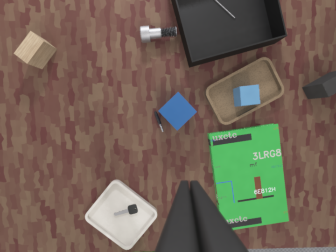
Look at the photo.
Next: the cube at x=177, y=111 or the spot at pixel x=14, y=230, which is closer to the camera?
The cube at x=177, y=111
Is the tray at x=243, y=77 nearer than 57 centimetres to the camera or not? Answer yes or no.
Yes
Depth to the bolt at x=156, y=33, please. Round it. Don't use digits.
Thirty-nine centimetres
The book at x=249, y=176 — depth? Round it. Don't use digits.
Forty-two centimetres
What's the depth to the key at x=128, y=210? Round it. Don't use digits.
Forty-three centimetres
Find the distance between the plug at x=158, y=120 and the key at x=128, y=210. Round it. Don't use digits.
Twenty-one centimetres
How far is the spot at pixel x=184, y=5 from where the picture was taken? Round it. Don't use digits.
Forty-one centimetres
